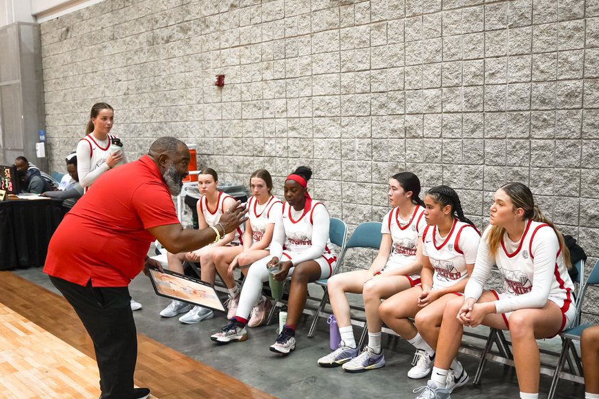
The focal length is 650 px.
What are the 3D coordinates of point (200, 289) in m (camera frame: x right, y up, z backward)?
(-0.58, -0.53, -3.84)

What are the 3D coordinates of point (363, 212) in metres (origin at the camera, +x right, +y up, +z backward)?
(0.61, -0.12, -6.15)

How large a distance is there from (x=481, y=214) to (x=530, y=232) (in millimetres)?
1744

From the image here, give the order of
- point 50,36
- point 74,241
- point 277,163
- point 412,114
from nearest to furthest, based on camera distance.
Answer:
point 74,241
point 412,114
point 277,163
point 50,36

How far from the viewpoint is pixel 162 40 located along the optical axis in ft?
28.6

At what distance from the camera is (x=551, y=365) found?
3.89m

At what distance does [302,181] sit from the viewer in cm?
485

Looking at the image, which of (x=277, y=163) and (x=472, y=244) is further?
(x=277, y=163)

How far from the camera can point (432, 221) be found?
389 centimetres

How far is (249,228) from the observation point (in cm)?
525

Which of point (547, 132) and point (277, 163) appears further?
point (277, 163)

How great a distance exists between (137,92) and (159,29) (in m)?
1.02

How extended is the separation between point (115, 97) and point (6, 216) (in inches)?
115

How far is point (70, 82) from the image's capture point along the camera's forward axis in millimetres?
11207

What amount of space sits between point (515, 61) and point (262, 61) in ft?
10.4

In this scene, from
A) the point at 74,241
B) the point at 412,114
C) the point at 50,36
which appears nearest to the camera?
the point at 74,241

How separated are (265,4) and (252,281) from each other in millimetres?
3540

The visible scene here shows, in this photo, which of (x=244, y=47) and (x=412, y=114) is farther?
(x=244, y=47)

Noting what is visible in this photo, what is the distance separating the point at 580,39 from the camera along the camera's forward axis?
14.4 feet

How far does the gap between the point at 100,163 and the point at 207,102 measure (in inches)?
111

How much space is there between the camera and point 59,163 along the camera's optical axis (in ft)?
38.9

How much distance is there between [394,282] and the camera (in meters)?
4.16

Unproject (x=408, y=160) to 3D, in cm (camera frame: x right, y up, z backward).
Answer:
(96, 34, -565)
